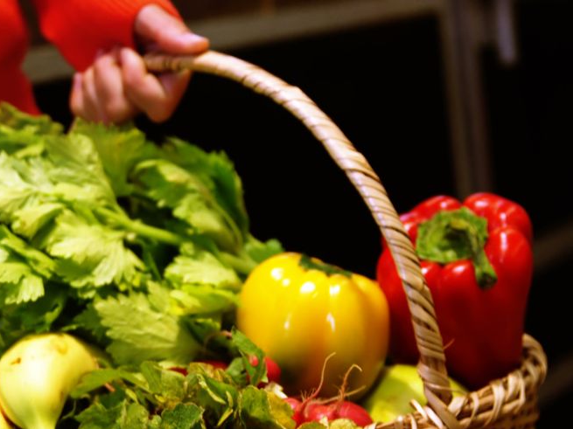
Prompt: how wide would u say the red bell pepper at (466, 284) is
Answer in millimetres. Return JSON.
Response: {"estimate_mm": 92}

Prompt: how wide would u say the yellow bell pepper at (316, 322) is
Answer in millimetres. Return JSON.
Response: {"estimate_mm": 97}

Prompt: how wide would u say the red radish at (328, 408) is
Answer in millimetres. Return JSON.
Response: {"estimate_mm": 31}

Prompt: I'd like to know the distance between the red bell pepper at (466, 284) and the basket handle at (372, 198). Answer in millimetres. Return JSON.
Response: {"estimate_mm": 114}

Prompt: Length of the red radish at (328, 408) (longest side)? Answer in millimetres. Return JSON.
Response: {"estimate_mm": 44}

